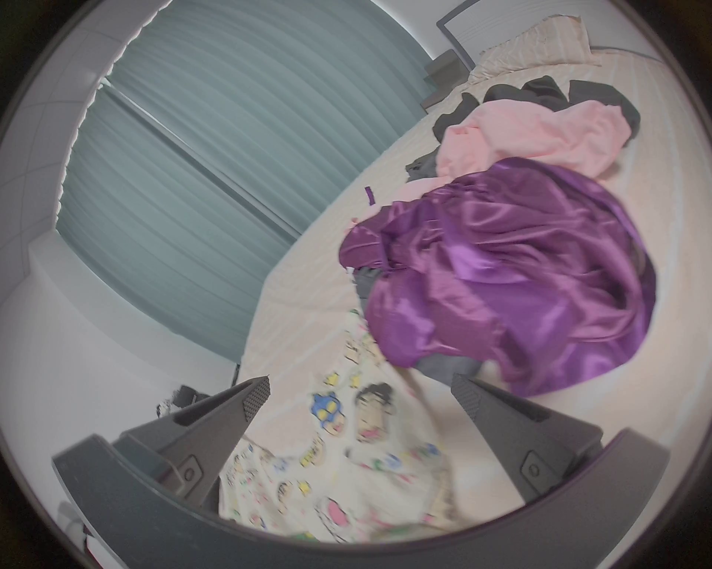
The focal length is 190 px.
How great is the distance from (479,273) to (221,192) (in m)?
1.483

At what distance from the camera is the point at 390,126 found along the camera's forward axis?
107.2 centimetres

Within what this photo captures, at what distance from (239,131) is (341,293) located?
1317mm

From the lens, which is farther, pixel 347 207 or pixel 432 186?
pixel 347 207

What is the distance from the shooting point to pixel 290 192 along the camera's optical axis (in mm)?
1159

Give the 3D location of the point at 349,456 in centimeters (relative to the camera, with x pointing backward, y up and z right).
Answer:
(-14.2, -16.0, -0.6)

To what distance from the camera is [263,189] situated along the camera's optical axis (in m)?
1.098

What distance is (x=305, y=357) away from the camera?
0.989 feet

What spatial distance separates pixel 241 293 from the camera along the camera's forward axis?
1477mm

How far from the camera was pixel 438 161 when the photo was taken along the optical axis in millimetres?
228

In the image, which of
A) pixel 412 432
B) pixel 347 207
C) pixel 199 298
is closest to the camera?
pixel 412 432

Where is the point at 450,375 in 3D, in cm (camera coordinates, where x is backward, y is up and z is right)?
(-12.0, -6.4, 6.7)

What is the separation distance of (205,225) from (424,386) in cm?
158.9

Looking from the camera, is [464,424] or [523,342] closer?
[523,342]

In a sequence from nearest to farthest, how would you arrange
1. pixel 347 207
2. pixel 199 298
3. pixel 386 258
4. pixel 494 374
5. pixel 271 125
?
pixel 494 374 < pixel 386 258 < pixel 347 207 < pixel 271 125 < pixel 199 298

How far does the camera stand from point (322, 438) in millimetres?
178

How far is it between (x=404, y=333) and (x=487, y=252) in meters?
0.085

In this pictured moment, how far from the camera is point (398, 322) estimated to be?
0.149m

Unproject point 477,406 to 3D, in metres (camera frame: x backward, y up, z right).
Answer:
(-0.065, -0.052, 0.052)

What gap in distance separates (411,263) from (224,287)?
1.696 metres

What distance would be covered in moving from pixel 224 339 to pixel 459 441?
2118 mm

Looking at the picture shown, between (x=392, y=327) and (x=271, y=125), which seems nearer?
(x=392, y=327)

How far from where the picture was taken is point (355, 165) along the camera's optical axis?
1.165 metres
